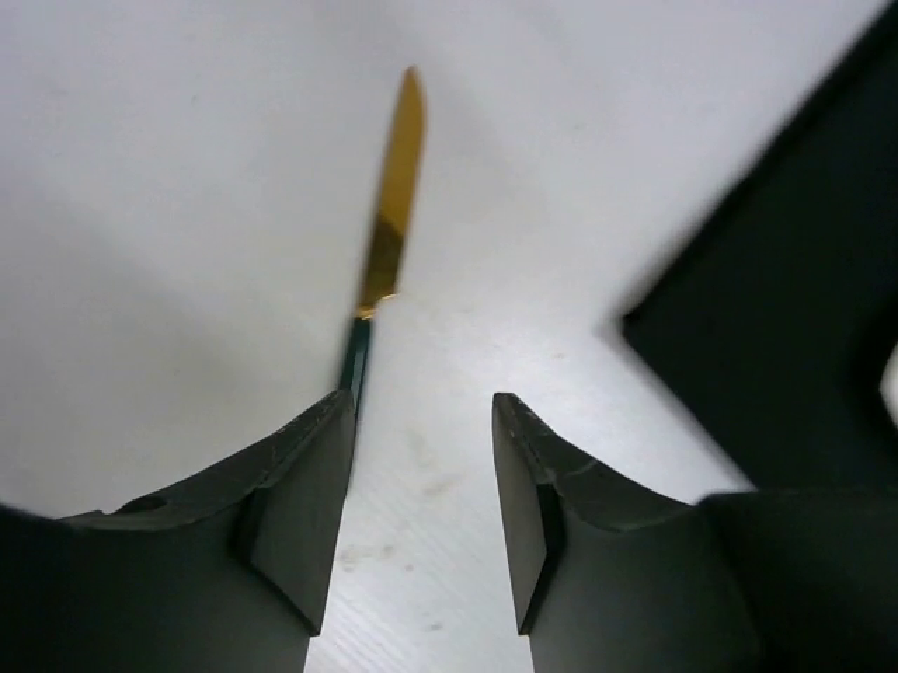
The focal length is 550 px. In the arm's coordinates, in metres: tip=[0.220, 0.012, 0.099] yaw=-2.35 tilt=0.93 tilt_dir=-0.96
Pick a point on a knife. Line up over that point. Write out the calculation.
Knife: pixel (407, 133)
Going straight down, the gripper lands at: (387, 384)
Offset right in the image ≈ 0.009 m
Offset up in the image ≈ 0.113 m
Image right, in the arm's axes = (cos(yaw), sin(yaw)) = (cos(-2.35), sin(-2.35)) = (-0.703, -0.711)
Image up, in the arm's axes = (-sin(yaw), cos(yaw)) = (0.711, -0.703)
Move = offset right × image right + offset up × image up = 0.009 × (-0.703, -0.711) + 0.113 × (0.711, -0.703) = (0.074, -0.086) m
Goal = tip + move = (0.220, 0.012) + (0.074, -0.086) = (0.294, -0.074) m
Distance to move = √(0.074² + (-0.086)²) = 0.113 m
Lined up before the move (within 0.02 m)? 0.113 ≥ 0.02, so no
